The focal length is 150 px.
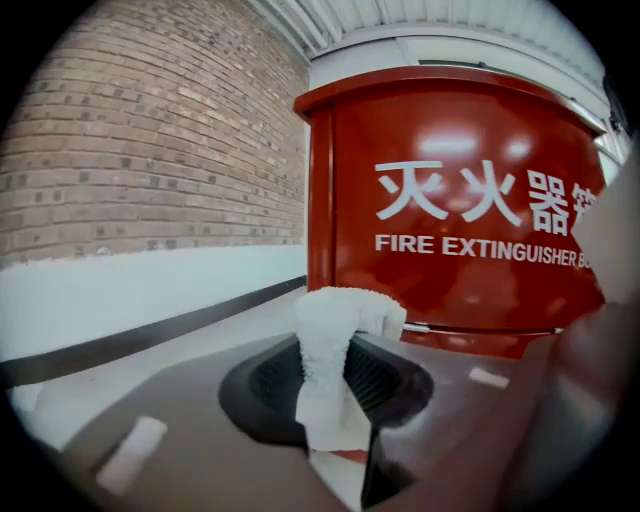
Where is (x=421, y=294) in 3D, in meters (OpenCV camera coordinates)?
(0.069, 0.025, 0.093)

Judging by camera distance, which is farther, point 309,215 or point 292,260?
point 292,260

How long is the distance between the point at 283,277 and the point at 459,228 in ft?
3.37

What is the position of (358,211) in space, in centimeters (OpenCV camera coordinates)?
(2.7, -3.5, 10.9)

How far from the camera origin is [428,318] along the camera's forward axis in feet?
0.30

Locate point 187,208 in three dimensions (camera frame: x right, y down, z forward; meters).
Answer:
(-0.576, -0.214, 0.499)

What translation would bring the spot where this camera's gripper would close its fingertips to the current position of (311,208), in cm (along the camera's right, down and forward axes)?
(-1.7, -9.7, 1.6)

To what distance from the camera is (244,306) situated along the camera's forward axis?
73.4 centimetres

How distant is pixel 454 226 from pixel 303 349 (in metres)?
0.12

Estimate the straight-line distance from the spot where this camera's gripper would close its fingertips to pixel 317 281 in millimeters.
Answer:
41

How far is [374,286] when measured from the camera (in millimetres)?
109

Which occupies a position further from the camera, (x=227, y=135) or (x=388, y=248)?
(x=227, y=135)

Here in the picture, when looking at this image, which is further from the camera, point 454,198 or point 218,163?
point 218,163

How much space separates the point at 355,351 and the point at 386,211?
94 millimetres

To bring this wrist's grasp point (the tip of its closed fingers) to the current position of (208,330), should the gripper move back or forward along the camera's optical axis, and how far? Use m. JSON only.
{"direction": "forward", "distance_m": 0.414}

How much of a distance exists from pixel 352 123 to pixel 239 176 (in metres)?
0.84

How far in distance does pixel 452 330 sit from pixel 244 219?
912mm

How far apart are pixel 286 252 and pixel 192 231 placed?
0.64 meters

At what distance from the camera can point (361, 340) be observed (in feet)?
0.26

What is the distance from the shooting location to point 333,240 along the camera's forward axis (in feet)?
0.40

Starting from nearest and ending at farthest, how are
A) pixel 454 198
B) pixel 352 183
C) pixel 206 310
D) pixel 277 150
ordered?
1. pixel 454 198
2. pixel 352 183
3. pixel 206 310
4. pixel 277 150

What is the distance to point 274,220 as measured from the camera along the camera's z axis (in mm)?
987

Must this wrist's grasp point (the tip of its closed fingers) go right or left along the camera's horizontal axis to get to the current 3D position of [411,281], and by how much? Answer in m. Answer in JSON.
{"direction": "right", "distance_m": 0.054}

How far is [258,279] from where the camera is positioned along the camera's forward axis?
0.84m

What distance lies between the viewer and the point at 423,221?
88mm

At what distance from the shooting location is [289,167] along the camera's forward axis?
105.5 centimetres

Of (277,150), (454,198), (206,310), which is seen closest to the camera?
(454,198)
